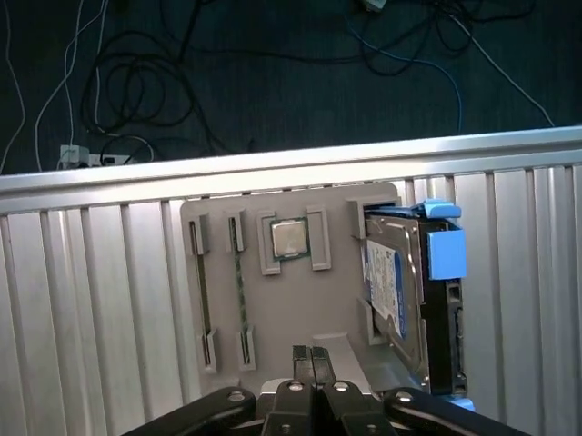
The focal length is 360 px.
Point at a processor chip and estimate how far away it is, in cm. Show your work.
Pixel: (289, 237)
Edges: (288, 221), (290, 256)
Apparent size = √((290 − 288)² + (256 − 221)²) = 35 px
Actual size ≈ 3.3 cm
Distance from the camera = focal length × actual size ÷ apparent size = 360 × 3.3 ÷ 35 = 33.9 cm
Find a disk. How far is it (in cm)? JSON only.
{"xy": [392, 288], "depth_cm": 25.1}
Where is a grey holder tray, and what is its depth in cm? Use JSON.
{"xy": [273, 318], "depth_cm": 34.9}
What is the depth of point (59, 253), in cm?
35.2
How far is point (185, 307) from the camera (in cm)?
35.7
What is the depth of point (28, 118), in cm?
118.7
